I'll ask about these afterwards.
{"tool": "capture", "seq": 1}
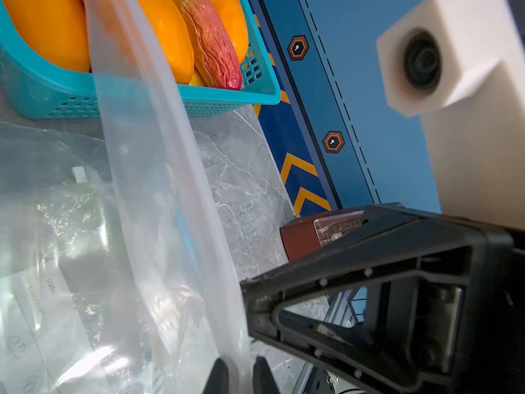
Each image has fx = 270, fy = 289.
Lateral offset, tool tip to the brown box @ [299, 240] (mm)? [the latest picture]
right 105 mm
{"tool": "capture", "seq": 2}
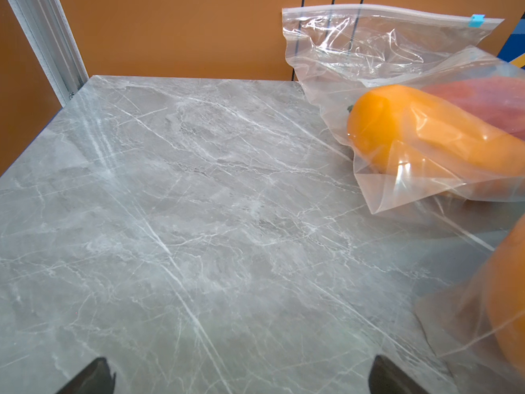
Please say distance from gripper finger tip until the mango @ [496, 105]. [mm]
about 287 mm
